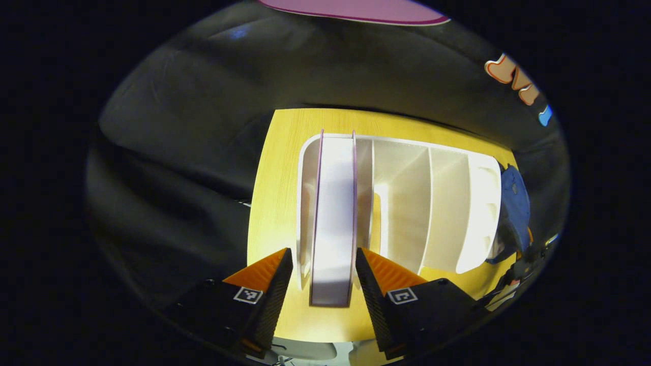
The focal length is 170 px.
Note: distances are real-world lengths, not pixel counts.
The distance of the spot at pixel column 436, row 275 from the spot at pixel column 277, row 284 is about 0.415 meters.
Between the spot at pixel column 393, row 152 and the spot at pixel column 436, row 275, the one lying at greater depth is the spot at pixel column 436, row 275.
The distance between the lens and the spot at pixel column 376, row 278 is 0.084 meters.
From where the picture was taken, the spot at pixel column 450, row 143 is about 0.376 meters away.
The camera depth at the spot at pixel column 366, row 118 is 0.367 meters.
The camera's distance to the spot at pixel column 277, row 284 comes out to 0.085 meters.
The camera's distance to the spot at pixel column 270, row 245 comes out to 0.312 meters.
